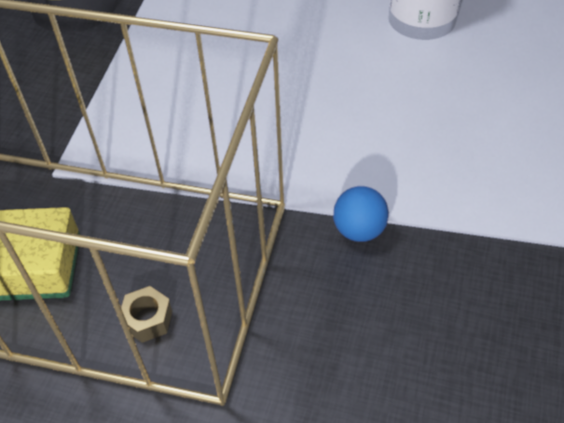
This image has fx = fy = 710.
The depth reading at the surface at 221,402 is 472 millimeters.
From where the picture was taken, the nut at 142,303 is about 519 millimeters away.
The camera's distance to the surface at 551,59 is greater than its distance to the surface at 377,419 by 216 millimeters.
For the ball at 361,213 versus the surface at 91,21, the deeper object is the surface at 91,21.
